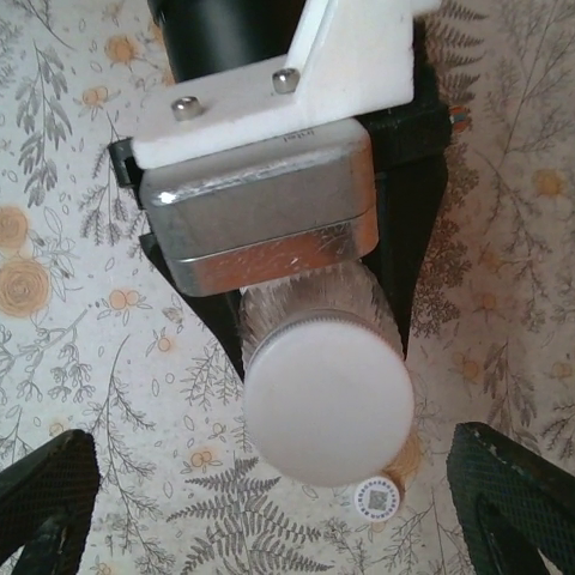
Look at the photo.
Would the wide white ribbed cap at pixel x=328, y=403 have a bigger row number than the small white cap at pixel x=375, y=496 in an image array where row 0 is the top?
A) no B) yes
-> A
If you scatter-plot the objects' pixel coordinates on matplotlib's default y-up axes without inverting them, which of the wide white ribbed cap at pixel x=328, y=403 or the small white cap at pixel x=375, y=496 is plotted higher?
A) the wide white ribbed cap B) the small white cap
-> B
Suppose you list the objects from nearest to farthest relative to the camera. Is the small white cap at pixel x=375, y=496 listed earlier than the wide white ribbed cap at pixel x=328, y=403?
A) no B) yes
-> A
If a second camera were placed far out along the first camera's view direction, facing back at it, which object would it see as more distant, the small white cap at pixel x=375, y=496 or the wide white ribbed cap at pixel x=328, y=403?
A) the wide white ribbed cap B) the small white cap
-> A
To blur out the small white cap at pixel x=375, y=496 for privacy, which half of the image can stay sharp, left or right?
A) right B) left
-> B
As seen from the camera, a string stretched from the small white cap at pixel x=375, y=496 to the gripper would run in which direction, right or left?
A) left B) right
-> A
